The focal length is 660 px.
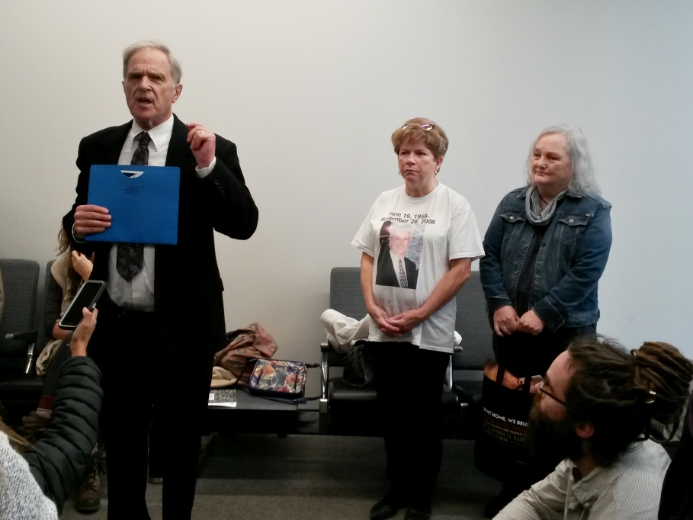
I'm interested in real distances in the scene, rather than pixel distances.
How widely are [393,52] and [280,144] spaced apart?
2.76ft

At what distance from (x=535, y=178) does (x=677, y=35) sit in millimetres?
2001

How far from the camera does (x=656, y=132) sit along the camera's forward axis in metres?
3.86

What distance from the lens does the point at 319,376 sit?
3947 mm

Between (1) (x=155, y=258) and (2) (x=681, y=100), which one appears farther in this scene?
(2) (x=681, y=100)

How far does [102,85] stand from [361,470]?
2582mm

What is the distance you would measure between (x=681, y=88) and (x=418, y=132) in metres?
2.11

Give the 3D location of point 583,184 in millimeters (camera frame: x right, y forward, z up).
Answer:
(920, 2537, 294)

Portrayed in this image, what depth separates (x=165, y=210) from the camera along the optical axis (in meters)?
1.85

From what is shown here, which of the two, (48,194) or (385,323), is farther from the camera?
(48,194)

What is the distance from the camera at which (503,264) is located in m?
2.68

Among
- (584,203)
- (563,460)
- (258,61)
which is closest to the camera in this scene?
(563,460)

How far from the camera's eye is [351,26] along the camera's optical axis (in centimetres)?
377

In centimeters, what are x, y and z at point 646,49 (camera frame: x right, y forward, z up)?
(176, 382, 123)

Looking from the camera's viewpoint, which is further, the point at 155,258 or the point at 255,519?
the point at 255,519

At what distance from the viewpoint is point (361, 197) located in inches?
152

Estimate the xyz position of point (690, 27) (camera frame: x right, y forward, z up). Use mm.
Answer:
(2018, 3832, 1367)

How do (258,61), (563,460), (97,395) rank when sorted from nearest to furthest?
(97,395) → (563,460) → (258,61)

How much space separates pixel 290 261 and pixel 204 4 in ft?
5.06

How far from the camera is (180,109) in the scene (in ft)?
12.5

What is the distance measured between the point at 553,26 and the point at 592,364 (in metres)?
2.88

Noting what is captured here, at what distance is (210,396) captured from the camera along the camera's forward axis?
3.13 meters

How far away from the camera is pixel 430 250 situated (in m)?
2.67
